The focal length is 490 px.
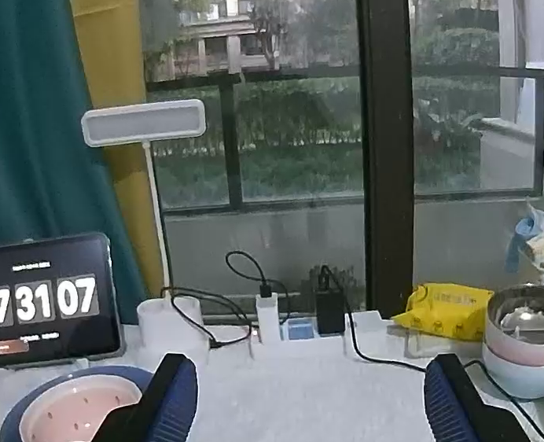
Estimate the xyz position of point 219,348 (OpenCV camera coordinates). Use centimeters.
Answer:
(-7.6, 18.0, 67.1)

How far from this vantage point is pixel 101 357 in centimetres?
64.3

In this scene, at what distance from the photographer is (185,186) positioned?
2.621 feet

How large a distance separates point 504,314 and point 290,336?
285mm

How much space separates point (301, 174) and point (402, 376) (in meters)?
0.372

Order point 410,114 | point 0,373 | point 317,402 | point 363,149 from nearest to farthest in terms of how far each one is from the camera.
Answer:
1. point 317,402
2. point 0,373
3. point 410,114
4. point 363,149

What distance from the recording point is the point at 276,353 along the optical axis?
0.635 metres

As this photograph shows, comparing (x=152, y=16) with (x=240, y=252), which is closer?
(x=152, y=16)

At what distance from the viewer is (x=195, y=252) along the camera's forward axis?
83.6 cm

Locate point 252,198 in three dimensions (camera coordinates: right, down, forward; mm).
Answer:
(-32, -37, 807)

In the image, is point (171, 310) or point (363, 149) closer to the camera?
point (171, 310)

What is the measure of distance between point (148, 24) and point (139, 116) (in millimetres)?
242

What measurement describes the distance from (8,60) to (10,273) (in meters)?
0.306

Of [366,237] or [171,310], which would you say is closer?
[171,310]

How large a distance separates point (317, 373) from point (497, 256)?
0.428 metres

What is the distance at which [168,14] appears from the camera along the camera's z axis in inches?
27.90

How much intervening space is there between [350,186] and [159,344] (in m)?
0.399

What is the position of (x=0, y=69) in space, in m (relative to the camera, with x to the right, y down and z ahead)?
(-0.397, -0.219, 0.600)

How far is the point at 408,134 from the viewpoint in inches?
27.77

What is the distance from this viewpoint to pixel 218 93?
75.2 cm

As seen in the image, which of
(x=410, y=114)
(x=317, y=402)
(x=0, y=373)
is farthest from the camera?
(x=410, y=114)

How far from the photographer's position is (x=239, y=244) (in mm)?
833

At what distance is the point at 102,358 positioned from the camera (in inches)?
25.63
